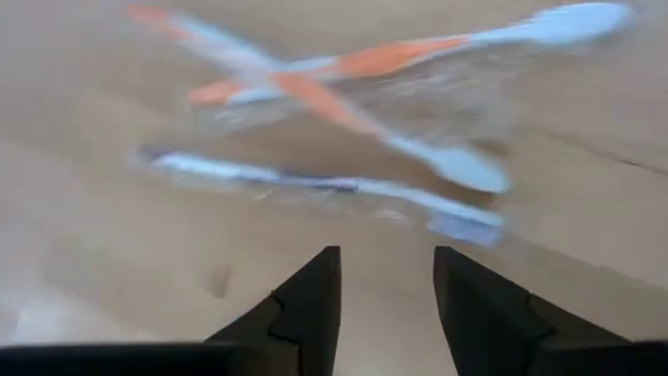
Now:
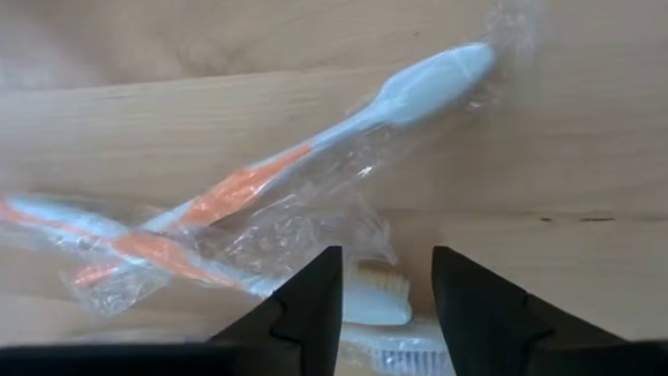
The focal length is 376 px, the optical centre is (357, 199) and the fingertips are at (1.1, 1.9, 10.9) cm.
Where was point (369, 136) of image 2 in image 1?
[512, 48]
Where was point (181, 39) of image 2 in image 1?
out of view
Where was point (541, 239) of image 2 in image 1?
[593, 167]
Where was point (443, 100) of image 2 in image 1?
[577, 38]
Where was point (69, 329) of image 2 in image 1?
[158, 140]
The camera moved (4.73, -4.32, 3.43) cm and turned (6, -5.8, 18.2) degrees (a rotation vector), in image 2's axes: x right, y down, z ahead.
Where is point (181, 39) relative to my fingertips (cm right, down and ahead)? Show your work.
Same point in image 1: out of view, so can't triangulate
Estimated depth ≈ 12.5 cm
Right of the camera = (x - centre x) * depth / focal length = (181 - 357) * 12.5 / 376 = -5.9 cm
Down from the camera = (y - centre y) * depth / focal length = (39 - 199) * 12.5 / 376 = -5.3 cm
Offset = (right, down, depth) - fingertips = (-5.9, -5.3, 12.5) - (1.1, 1.9, 10.9) = (-7.0, -7.2, 1.6) cm
Between the fingers? no
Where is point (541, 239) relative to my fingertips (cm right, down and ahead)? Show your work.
Same point in image 1: (593, 167)
Lens distortion: small
Without the rotation = (593, 167) rotated by (-6, 5.8, -18.2) degrees = (628, 123)
Shift in y = 123 - 239 = -116 px
Pixels from centre = 123 - 199 = -76 px
Depth = (focal length * move down - pixels from centre * move ahead) / shift = (376 * (-4.32) - (-76) * 3.43) / (-116) = (-1624.32 - (-260.68)) / (-116) = -1363.64 / (-116) = 11.8 cm
Right of the camera = (x - centre x) * depth / focal length = (541 - 357) * 11.8 / 376 = 5.8 cm
Down from the camera = (y - centre y) * depth / focal length = (239 - 199) * 11.8 / 376 = 1.3 cm
Offset = (right, down, depth) - fingertips = (5.8, 1.3, 11.8) - (1.1, 1.9, 10.9) = (4.7, -0.6, 0.9) cm
Between the fingers? maybe
